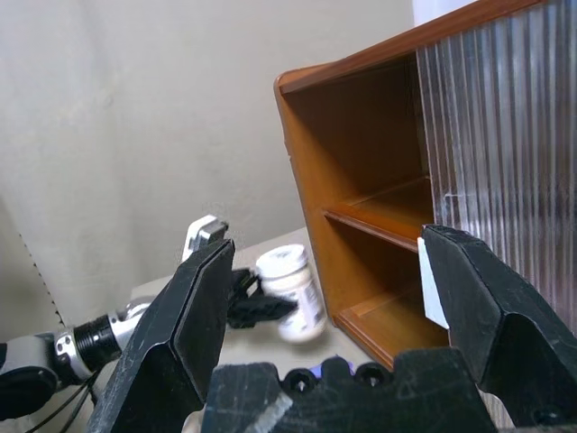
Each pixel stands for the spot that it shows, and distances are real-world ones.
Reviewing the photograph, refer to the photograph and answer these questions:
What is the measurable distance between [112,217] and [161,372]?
819mm

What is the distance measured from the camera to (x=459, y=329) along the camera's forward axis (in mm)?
85

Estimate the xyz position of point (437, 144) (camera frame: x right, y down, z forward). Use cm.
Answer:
(9.8, -4.6, 22.3)

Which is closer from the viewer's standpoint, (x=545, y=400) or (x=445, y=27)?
(x=545, y=400)

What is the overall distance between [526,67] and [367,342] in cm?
32.0

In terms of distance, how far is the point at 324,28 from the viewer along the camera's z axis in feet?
2.726

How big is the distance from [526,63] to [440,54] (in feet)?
0.169

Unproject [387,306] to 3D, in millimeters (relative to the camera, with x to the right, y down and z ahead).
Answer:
(135, 118, 463)

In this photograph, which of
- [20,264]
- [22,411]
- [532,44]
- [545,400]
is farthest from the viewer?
[20,264]

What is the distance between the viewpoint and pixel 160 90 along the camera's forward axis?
77.0 centimetres

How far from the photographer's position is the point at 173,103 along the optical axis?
783mm

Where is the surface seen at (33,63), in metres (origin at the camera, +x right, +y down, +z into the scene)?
(-0.505, -0.309, 0.698)

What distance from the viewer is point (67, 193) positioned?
76.4 cm

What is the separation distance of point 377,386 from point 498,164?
17.5cm

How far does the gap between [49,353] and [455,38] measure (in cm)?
44.6

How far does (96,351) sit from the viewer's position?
373 millimetres

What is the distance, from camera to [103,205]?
2.586ft

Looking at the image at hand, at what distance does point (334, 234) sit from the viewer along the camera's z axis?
1.429 feet

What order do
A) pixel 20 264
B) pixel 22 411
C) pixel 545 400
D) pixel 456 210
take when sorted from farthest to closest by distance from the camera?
pixel 20 264 > pixel 22 411 > pixel 456 210 > pixel 545 400

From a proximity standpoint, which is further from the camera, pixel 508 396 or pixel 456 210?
pixel 456 210

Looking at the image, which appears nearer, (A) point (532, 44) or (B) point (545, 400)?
(B) point (545, 400)

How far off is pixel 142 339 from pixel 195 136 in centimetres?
79.0

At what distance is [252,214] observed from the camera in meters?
0.886
